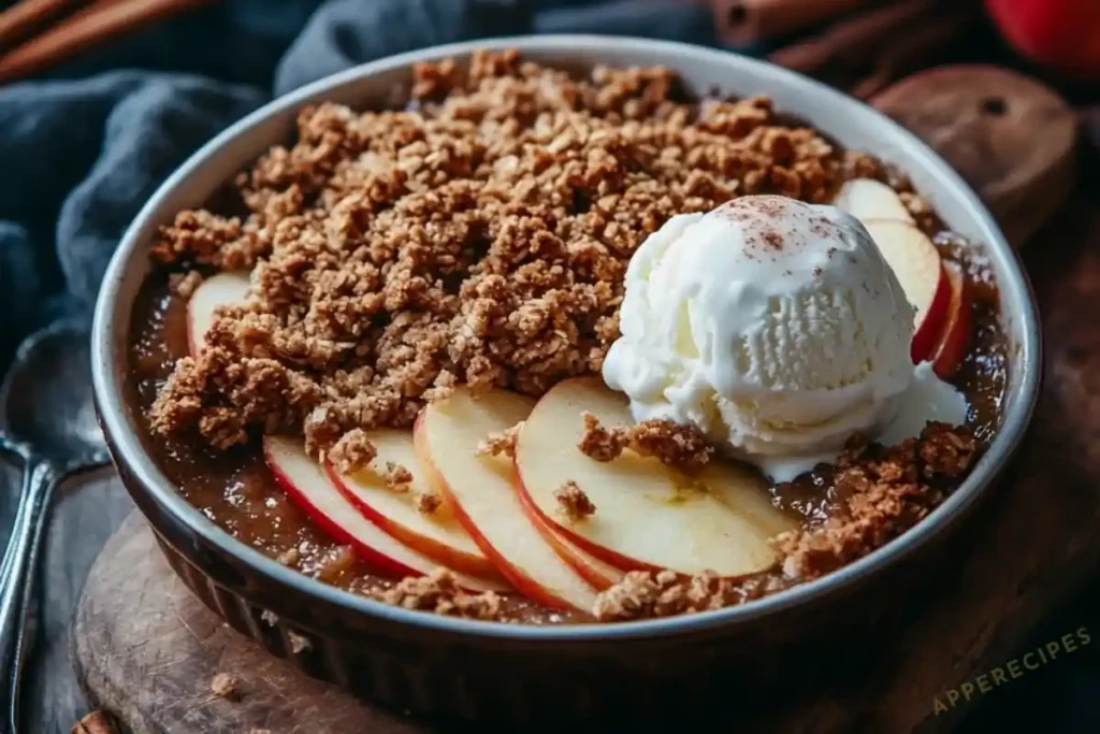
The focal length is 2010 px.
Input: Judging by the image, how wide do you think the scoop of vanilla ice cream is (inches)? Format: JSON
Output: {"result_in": 2.5}
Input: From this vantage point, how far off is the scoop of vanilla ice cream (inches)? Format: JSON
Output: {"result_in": 16.9}
